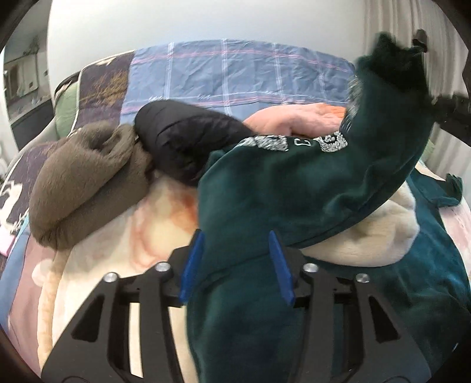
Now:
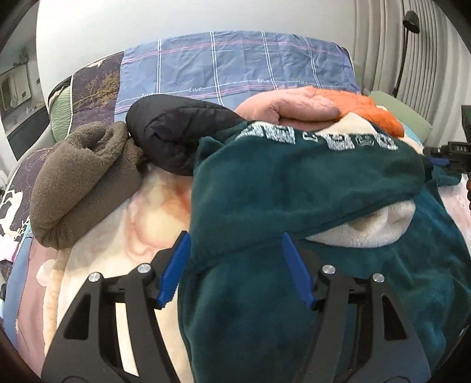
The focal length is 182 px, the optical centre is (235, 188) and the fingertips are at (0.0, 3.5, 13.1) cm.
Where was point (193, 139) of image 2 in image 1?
[204, 150]
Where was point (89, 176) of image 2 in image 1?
[95, 179]
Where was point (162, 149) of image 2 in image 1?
[174, 158]
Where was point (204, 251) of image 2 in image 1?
[210, 264]
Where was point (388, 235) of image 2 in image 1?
[389, 254]
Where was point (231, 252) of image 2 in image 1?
[236, 263]
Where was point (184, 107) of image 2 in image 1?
[199, 116]
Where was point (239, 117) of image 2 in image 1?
[249, 130]
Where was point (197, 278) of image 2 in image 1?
[203, 293]
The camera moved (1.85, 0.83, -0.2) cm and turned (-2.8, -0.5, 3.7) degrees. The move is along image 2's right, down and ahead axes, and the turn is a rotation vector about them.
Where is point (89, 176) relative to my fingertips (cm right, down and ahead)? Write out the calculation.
Same point in image 1: (95, 179)
Lens distortion: too large to triangulate
Estimated depth: about 19.5 cm
Right of the camera: about -20.7 cm
Down from the camera: about -1.7 cm
From the fingertips = (right, down, depth) - fingertips = (-20.7, -1.7, 19.5) - (0.0, 3.5, 13.1) = (-20.7, -5.2, 6.4) cm
Between the fingers? no
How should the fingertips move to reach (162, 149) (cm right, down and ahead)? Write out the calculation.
Same point in image 1: (174, 158)
Lens distortion: too large to triangulate
Estimated depth: about 24.9 cm
Right of the camera: about -10.8 cm
Down from the camera: about -5.8 cm
From the fingertips = (right, down, depth) - fingertips = (-10.8, -5.8, 24.9) - (0.0, 3.5, 13.1) = (-10.8, -9.3, 11.8) cm
Between the fingers? no
